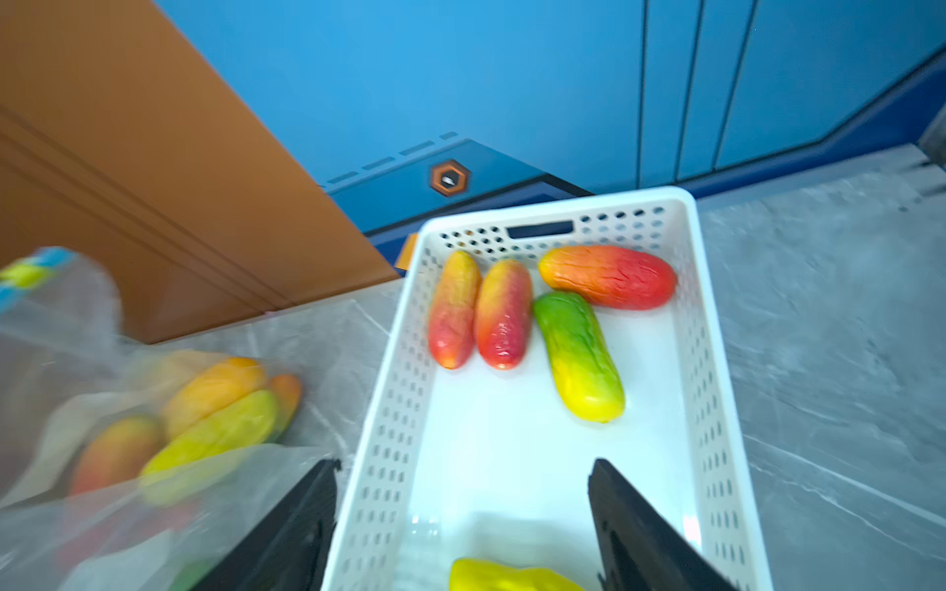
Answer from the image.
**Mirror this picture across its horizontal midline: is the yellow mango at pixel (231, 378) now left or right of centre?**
Left

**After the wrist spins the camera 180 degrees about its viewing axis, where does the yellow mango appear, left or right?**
Right

